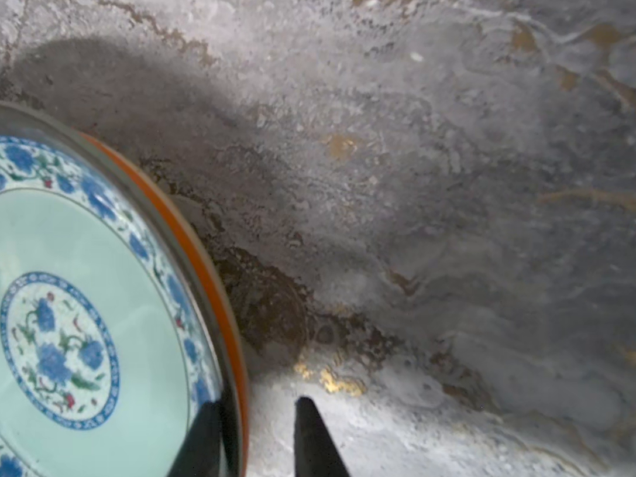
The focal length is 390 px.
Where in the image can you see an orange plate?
(203, 246)

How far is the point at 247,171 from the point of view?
0.115 metres

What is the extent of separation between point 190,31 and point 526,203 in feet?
0.332

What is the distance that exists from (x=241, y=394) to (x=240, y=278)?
0.038 metres

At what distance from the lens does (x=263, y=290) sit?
0.402 ft

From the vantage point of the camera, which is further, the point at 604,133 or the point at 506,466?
the point at 506,466

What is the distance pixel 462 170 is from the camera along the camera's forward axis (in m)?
0.105

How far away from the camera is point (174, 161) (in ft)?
0.391

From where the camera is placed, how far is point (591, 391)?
11.1cm

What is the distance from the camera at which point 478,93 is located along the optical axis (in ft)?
0.328

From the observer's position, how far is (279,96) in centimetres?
10.9

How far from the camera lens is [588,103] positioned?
97 mm

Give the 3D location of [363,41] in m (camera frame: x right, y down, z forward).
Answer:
(0.011, -0.048, 0.101)

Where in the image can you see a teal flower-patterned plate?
(58, 318)

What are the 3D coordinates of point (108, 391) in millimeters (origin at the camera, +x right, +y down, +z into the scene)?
(-71, 47, 127)

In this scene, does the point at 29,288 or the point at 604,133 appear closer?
the point at 604,133

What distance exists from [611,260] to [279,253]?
81 mm

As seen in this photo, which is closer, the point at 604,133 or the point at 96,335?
the point at 604,133

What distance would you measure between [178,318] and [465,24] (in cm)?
10.2
